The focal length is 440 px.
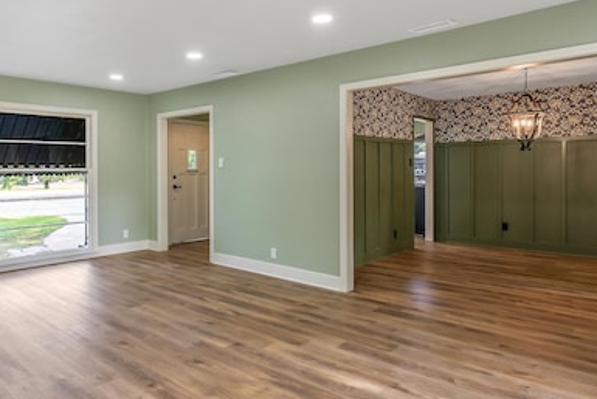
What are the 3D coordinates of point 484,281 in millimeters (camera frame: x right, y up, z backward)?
(2100, -944, -5571)

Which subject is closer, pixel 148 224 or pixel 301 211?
pixel 301 211

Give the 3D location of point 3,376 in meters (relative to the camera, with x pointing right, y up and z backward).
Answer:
(-1.89, -1.14, -2.60)

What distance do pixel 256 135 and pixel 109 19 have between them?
251 centimetres

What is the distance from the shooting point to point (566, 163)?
756cm

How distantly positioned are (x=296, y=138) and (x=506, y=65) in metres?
2.21

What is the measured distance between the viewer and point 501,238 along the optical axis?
26.4 feet

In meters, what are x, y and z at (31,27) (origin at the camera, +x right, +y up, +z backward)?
(-2.34, 1.51, -3.48)

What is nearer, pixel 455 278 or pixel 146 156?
pixel 455 278

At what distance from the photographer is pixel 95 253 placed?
6.31m

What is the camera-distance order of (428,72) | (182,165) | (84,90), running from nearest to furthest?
(428,72)
(84,90)
(182,165)

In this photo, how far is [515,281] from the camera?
562 centimetres

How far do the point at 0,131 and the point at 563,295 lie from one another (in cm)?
687

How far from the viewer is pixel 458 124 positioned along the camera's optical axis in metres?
8.44

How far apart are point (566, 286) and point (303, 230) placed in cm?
296

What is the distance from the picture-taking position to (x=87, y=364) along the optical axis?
286cm

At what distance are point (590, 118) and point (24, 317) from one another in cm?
810

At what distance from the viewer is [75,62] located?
4732 mm

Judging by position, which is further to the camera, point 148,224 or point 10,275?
point 148,224

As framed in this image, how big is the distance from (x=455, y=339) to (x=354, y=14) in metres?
2.68

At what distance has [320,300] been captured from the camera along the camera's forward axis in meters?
4.57

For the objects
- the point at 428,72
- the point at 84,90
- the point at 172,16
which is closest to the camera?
the point at 172,16

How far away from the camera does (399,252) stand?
23.9 ft
